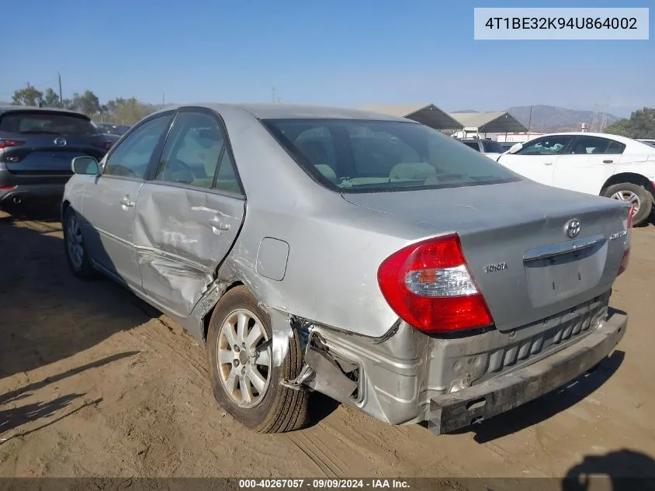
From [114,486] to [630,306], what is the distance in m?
4.41

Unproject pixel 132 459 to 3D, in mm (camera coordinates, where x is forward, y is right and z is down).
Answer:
(2516, -926, 1017)

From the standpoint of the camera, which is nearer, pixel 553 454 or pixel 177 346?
pixel 553 454

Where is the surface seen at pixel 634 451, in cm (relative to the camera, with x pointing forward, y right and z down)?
(266, 154, 103)

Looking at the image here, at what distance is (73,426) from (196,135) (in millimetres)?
1791

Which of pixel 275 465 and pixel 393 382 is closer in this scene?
pixel 393 382

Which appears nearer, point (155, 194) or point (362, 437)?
point (362, 437)

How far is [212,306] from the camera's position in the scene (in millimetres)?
2905

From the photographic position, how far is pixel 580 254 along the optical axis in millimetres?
2411

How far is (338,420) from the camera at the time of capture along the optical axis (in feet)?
9.45

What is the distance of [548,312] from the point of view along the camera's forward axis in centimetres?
229

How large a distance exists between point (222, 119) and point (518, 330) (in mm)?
1966

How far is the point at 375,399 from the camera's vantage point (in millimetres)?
2115

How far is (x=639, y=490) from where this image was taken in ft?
7.77

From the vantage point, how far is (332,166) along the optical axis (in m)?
2.67

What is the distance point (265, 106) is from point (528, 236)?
5.86 ft

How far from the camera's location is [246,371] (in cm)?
271

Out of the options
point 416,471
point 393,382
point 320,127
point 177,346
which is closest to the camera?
point 393,382

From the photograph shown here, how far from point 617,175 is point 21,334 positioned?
9073mm

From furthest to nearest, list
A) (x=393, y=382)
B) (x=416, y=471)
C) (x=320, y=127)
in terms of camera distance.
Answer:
1. (x=320, y=127)
2. (x=416, y=471)
3. (x=393, y=382)

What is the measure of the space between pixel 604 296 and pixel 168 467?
2.31m

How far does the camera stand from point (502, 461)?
8.40 feet

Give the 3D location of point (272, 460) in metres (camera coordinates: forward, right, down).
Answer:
(2.53, -0.26, 1.03)
